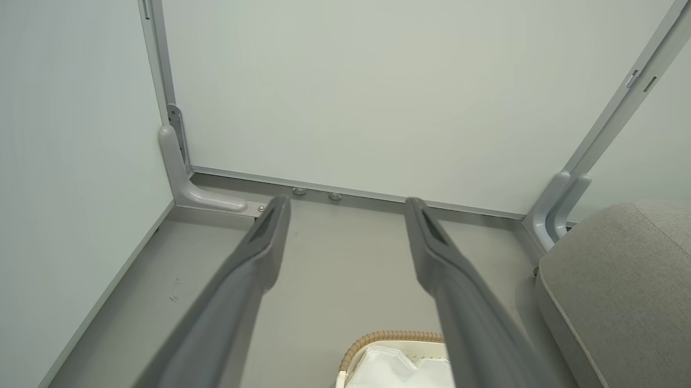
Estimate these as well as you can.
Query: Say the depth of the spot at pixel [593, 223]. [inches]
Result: 20.2 in
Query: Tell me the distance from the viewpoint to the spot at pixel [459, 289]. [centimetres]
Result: 7.0 cm
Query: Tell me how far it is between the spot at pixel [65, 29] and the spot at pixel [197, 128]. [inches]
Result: 14.4 in
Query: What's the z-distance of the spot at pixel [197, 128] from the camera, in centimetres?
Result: 64.2 cm
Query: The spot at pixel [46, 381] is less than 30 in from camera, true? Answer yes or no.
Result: yes
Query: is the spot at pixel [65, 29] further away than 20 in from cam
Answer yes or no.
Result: no
